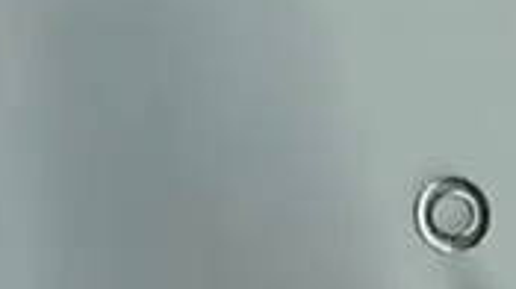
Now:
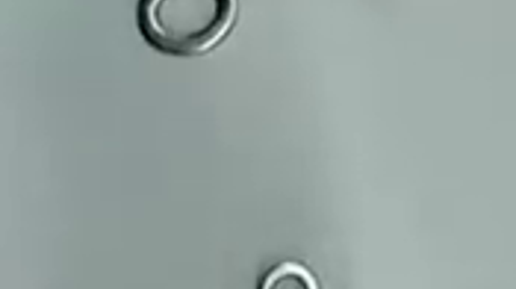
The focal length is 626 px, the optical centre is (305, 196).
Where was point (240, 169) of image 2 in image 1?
[381, 78]
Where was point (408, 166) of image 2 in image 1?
out of view
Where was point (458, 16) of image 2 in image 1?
out of view
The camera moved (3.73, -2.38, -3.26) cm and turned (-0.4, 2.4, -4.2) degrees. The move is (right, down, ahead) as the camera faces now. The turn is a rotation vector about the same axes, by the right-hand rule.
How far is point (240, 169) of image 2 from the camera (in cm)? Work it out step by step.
Match in image 1: (381, 78)
Lens distortion: small
Corrected for the turn = (381, 78) rotated by (0.4, -2.4, 4.2) degrees = (363, 79)
Parallax in x = 363 - 240 = 123 px
Pixels from centre = 363 - 305 = 58 px
Depth = (focal length * move right - pixels from centre * move ahead) / parallax = (626 * 3.73 - 58 * (-3.26)) / 123 = (2334.98 - (-189.08)) / 123 = 2524.06 / 123 = 20.5 cm
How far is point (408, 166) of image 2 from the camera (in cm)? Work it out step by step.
Match in image 1: out of view, so can't triangulate
Estimated depth ~ 20.5 cm
